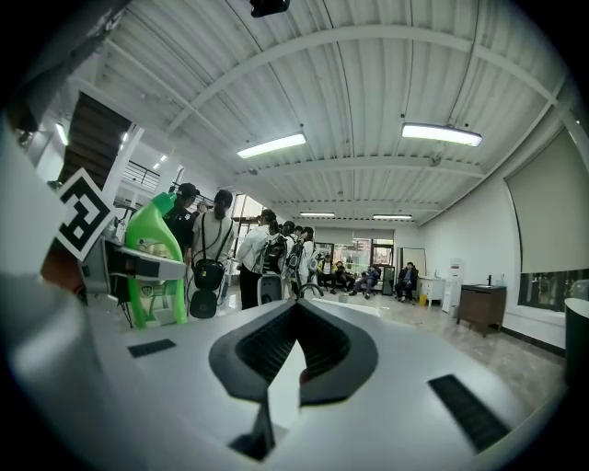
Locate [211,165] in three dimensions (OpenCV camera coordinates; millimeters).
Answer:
(-2025, -1614, 2841)

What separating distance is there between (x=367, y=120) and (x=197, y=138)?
307.2 cm

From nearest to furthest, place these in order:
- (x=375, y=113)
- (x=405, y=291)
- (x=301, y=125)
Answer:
1. (x=375, y=113)
2. (x=301, y=125)
3. (x=405, y=291)

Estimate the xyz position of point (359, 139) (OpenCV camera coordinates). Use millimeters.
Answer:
(1007, -1477, 1850)

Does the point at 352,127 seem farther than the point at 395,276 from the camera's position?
No

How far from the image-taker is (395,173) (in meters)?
2.356

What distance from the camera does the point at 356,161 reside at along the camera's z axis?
87.32 inches

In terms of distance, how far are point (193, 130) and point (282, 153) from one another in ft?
5.975

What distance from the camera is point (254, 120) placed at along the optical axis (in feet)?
5.924

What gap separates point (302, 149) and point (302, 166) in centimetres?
38.9

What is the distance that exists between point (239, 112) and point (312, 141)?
4.104ft

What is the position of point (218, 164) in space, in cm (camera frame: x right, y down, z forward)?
(-189.3, -167.5, 295.5)

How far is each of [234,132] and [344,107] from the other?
186.6cm

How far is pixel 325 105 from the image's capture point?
4.667ft

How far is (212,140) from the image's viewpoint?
2222mm

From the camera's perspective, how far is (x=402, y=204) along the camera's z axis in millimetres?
3341

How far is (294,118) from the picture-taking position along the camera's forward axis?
1.707 metres

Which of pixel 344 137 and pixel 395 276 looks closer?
pixel 344 137

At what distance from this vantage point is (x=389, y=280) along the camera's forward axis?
4.060 meters

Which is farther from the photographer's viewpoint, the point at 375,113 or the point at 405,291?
the point at 405,291

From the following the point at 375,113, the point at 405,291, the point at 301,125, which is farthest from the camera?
the point at 405,291

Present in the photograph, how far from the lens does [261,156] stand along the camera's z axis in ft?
8.673

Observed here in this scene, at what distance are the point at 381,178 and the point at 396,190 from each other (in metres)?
0.683
